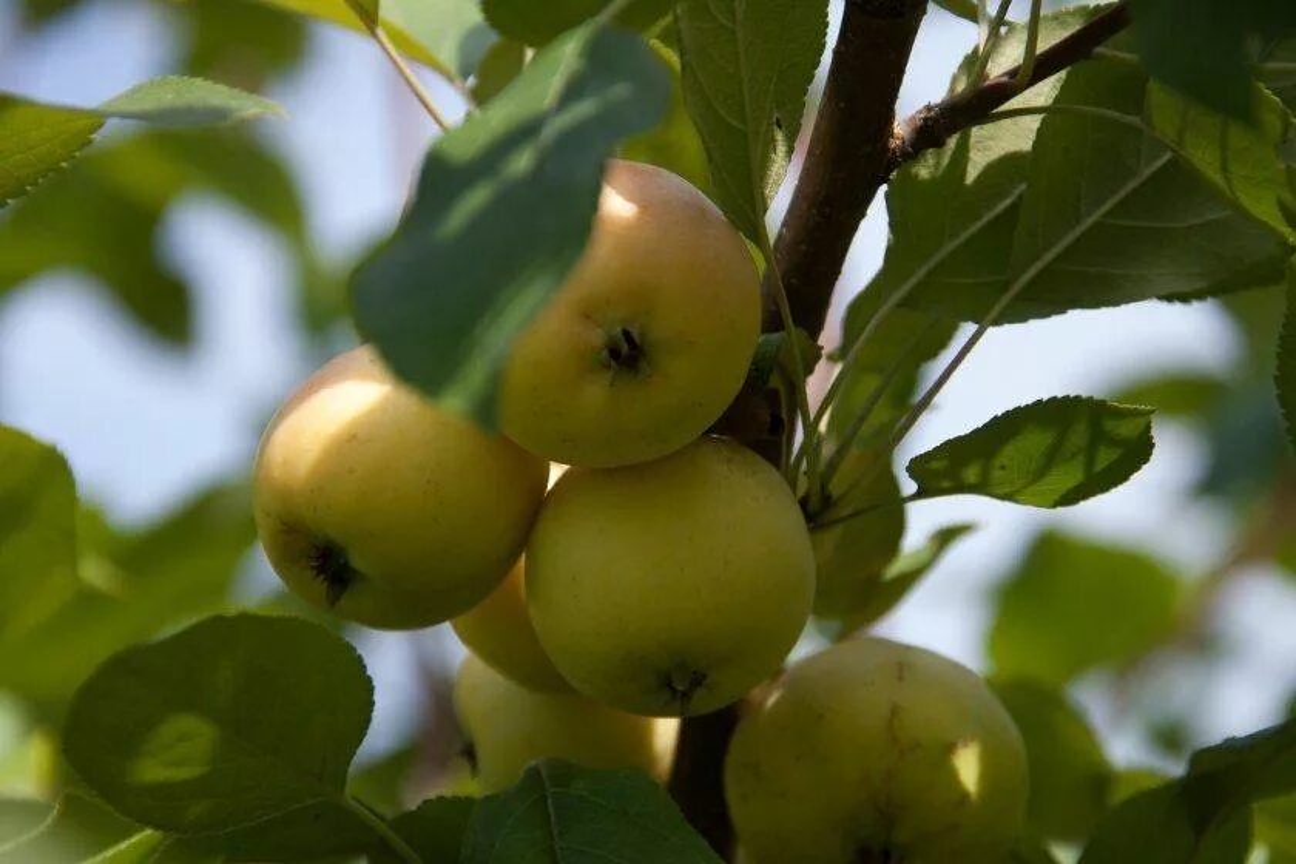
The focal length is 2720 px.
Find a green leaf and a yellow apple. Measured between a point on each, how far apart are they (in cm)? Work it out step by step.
Green leaf: pixel (502, 215), depth ≈ 37.5 cm
Yellow apple: pixel (636, 330), depth ≈ 45.8 cm
Difference in the image plane ≈ 2.2 cm
Depth difference = 45.8 - 37.5 = 8.3 cm
Straight-line distance = √(difference in the image plane² + depth difference²) = √(2.2² + 8.3²) = 8.6 cm
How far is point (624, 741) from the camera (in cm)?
57.1
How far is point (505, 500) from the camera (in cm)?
49.4
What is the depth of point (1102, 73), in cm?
51.7
